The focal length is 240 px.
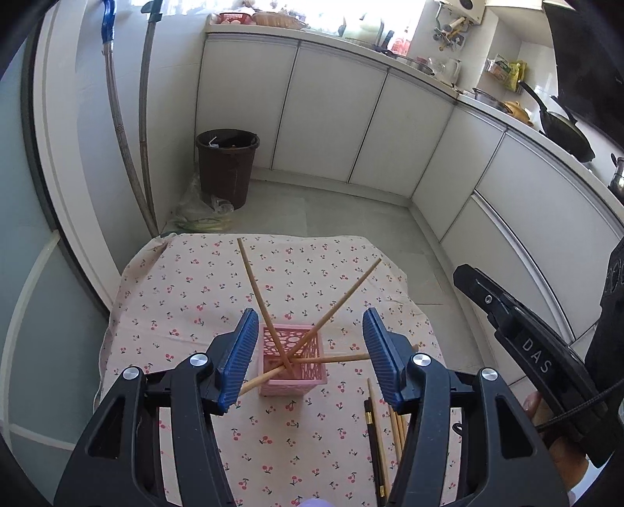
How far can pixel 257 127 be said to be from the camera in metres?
0.97

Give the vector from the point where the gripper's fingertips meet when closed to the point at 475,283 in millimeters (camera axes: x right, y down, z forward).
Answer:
(113, -15, 6)

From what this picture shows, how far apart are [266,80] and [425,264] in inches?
43.29

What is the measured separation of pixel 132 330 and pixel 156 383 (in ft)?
1.17

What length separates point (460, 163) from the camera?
91.0 cm

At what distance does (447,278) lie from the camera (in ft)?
3.37

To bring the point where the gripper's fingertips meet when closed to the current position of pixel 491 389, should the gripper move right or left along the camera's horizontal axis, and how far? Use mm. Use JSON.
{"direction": "right", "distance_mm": 60}

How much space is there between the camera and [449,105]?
901mm

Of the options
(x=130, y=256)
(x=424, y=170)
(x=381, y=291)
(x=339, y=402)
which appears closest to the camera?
(x=339, y=402)

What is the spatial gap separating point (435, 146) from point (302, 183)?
757 millimetres

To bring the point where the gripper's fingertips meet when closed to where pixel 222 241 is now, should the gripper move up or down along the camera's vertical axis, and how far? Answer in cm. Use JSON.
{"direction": "up", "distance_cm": 6.4}

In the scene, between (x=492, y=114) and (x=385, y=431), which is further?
(x=492, y=114)

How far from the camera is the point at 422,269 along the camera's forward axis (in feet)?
3.37

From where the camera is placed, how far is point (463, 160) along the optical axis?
88.8cm

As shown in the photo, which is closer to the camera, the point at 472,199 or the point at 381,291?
the point at 381,291

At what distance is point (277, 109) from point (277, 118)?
44 millimetres

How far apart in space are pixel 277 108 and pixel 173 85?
478 millimetres

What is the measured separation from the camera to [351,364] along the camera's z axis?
1.217 feet

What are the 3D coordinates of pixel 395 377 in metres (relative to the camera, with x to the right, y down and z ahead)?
(0.029, 0.043, 0.072)

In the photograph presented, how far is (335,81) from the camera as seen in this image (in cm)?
83.9

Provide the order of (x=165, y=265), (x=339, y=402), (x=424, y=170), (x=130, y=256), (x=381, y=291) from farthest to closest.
1. (x=424, y=170)
2. (x=130, y=256)
3. (x=381, y=291)
4. (x=165, y=265)
5. (x=339, y=402)

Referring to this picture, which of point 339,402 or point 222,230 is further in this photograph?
point 222,230

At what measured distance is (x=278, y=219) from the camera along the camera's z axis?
102.4 cm

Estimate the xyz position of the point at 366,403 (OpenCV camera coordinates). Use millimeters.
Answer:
(85, 236, 323)

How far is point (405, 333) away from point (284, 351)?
0.27 m

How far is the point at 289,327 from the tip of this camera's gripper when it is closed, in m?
0.17

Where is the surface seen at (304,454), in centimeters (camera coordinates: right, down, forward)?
(-1.2, 27.8, 24.9)
